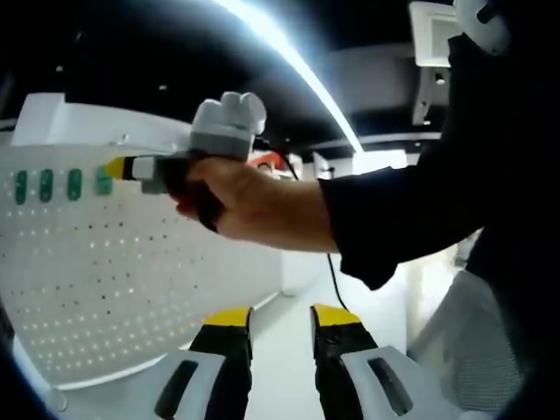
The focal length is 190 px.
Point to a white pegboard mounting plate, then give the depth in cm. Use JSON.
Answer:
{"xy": [123, 275], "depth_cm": 19.9}

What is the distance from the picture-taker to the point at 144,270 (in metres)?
0.23

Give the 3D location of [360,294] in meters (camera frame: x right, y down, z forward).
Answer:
(0.242, 0.248, 0.498)

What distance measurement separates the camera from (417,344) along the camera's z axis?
0.22 metres

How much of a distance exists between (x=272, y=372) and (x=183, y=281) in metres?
0.22

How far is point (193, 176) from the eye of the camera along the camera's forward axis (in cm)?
16.6

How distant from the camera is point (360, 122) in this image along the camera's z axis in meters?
3.81

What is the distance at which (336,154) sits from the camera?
5304 millimetres

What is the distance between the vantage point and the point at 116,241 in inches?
7.73

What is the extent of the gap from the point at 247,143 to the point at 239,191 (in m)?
0.05

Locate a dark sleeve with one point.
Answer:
(439, 194)

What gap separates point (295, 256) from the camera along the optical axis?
3.281ft

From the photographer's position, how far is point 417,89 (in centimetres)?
216.6

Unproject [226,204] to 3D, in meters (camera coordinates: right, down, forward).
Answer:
(-0.048, -0.005, 0.168)

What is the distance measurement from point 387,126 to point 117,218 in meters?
5.03

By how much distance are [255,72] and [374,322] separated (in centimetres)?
280.0

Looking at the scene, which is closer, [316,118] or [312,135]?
[316,118]

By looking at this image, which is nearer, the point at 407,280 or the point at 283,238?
the point at 283,238

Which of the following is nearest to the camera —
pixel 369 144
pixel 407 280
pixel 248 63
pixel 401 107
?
pixel 407 280
